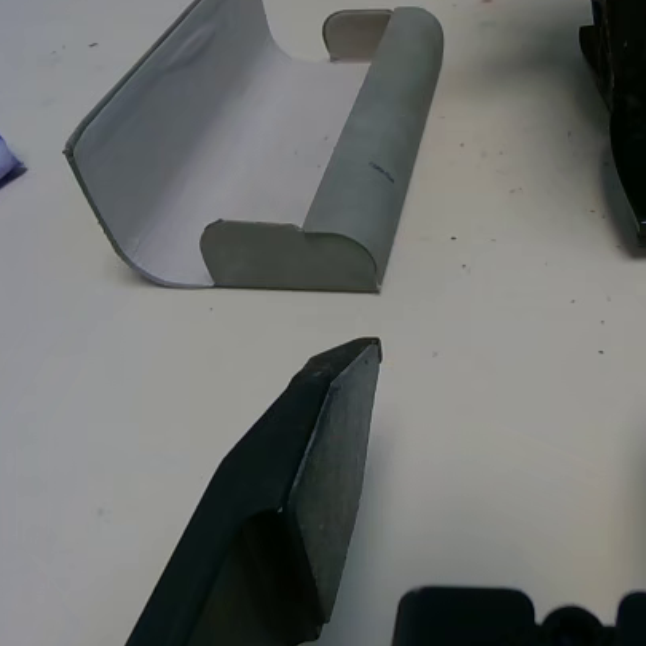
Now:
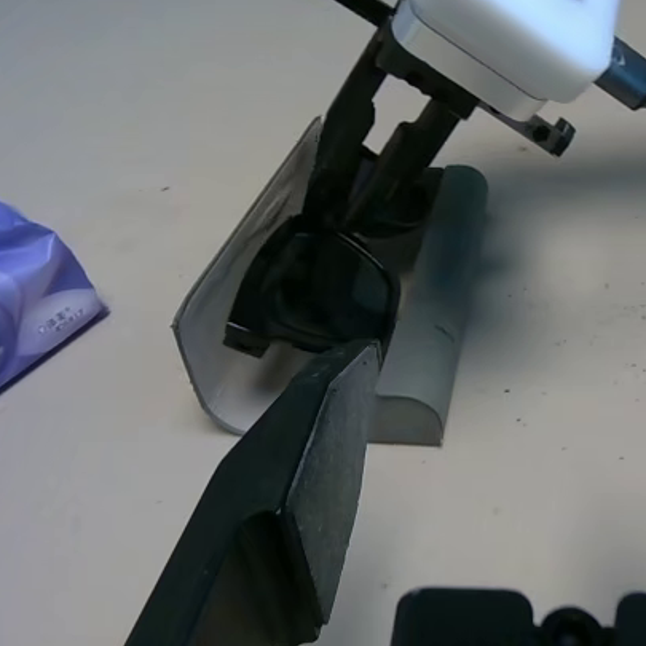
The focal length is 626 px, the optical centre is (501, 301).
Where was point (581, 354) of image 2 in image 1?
[536, 201]
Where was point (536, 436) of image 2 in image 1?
[483, 281]
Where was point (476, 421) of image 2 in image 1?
[418, 267]
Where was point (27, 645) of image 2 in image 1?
out of view
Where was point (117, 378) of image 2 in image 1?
[30, 233]
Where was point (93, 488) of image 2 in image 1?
[1, 341]
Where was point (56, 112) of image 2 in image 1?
out of view
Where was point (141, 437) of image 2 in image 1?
[55, 290]
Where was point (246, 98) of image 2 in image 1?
out of view
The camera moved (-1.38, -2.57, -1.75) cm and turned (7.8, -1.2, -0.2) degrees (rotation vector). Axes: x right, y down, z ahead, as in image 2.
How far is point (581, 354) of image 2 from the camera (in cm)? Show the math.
Same point in image 1: (536, 201)
Lens distortion: small
Corrected for the turn = (536, 201) rotated by (-7.8, 1.2, 0.2) degrees = (549, 287)
Shift in y = 287 - 354 = -67 px
Pixels from centre = 287 - 301 = -14 px
Depth = (focal length × move down - pixels from centre × move ahead) / shift = (626 × (-2.57) - (-14) × (-1.75)) / (-67) = (-1608.82 - 24.5) / (-67) = -1633.32 / (-67) = 24.4 cm
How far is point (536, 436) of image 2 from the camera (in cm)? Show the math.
Same point in image 1: (483, 281)
Lens distortion: small
Corrected for the turn = (483, 281) rotated by (-7.8, 1.2, 0.2) degrees = (496, 366)
Shift in y = 366 - 436 = -70 px
Pixels from centre = 366 - 301 = 65 px
Depth = (focal length × move down - pixels from centre × move ahead) / shift = (626 × (-2.57) - 65 × (-1.75)) / (-70) = (-1608.82 - (-113.75)) / (-70) = -1495.07 / (-70) = 21.4 cm
